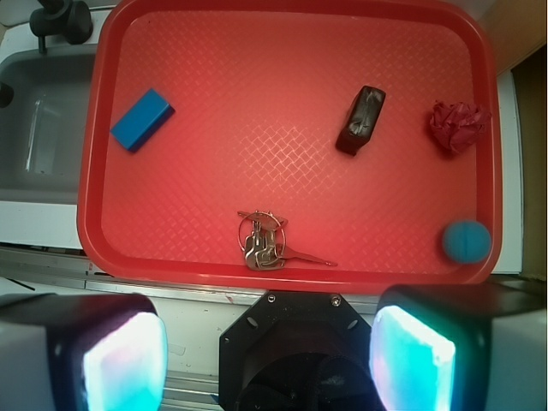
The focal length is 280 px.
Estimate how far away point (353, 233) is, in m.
0.275
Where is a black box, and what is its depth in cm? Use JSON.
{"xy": [360, 120], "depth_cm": 23.9}
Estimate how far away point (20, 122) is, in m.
0.305
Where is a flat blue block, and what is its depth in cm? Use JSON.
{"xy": [141, 118], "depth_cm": 28.0}
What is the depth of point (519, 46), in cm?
22.7
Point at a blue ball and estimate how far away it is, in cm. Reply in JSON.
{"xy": [467, 241], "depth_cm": 25.1}
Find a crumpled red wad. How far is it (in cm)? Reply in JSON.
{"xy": [458, 128], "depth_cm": 24.4}
